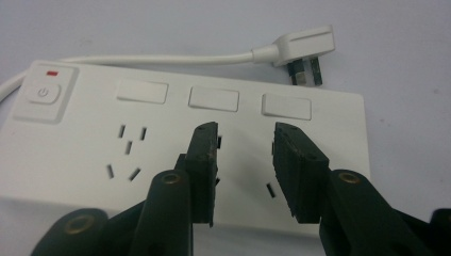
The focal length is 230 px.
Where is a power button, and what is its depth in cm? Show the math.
Location: (43, 93)
Opposite edges: (27, 91), (59, 95)
Span in the image = √((59 − 27)² + (95 − 91)²) = 32 px
Real span ≈ 2.0 cm
Distance from the camera = focal length × real span ÷ span in the image = 230 × 2.0 ÷ 32 = 14.4 cm
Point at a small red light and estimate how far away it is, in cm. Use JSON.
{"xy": [52, 73], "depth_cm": 14.4}
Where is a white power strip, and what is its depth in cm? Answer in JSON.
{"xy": [102, 122], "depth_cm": 13.6}
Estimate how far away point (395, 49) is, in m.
0.182
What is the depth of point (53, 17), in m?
0.191
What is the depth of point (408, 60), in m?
0.179
